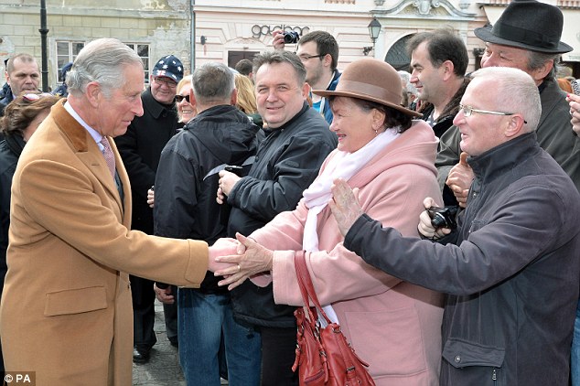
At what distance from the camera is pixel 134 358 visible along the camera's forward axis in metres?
5.52

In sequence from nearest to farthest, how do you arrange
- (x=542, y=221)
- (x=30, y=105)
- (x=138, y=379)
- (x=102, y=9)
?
(x=542, y=221), (x=30, y=105), (x=138, y=379), (x=102, y=9)

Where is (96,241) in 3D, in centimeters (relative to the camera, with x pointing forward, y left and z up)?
(282, 85, -22)

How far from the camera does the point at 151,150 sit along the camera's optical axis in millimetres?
5703

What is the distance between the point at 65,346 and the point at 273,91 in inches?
72.6

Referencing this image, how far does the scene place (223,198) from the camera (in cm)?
396

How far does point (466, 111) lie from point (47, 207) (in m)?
1.79

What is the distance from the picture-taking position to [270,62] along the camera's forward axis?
3.93 metres

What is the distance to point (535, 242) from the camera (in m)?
2.24

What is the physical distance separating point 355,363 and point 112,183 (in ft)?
4.67

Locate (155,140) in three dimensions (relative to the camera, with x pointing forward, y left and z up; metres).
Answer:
(5.71, 1.19, 0.47)

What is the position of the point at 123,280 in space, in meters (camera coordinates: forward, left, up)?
(3.30, 0.86, -0.45)

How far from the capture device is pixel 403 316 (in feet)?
9.12

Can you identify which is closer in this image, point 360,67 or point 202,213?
point 360,67

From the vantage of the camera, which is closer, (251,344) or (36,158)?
(36,158)

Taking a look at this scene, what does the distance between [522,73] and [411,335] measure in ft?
3.86

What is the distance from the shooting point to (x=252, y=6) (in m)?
23.2

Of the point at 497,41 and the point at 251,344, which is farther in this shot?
the point at 251,344

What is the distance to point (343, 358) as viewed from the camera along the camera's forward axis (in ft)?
8.68

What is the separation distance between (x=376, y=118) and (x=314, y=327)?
3.21 feet

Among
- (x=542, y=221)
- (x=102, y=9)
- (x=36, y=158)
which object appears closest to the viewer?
(x=542, y=221)

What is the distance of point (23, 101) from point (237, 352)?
217 centimetres

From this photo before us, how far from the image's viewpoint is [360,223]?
234 centimetres
